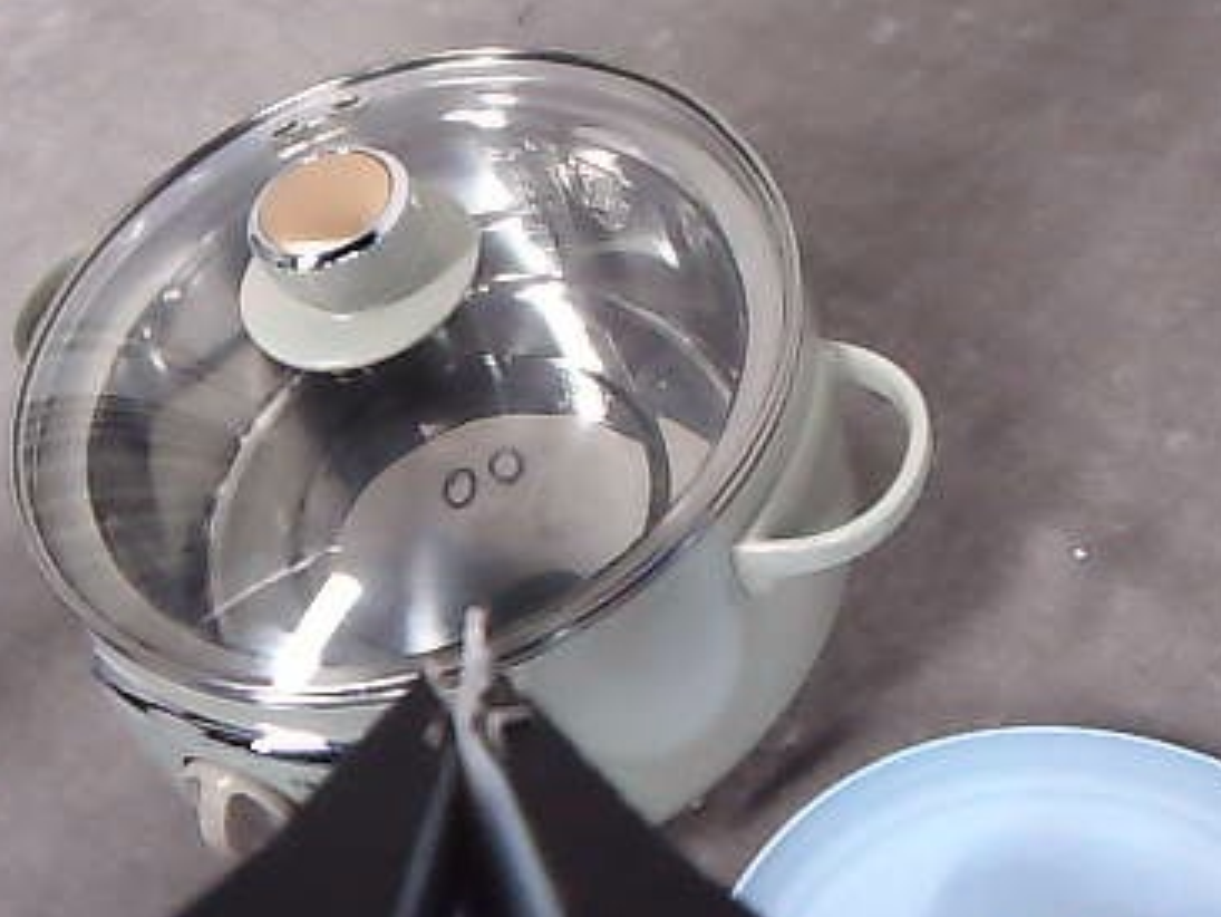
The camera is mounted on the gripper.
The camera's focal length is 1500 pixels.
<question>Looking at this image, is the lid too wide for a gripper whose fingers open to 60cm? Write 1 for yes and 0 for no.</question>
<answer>0</answer>
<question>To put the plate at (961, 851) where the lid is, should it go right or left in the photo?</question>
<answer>left</answer>
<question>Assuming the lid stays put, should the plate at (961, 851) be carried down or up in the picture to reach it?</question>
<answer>up</answer>
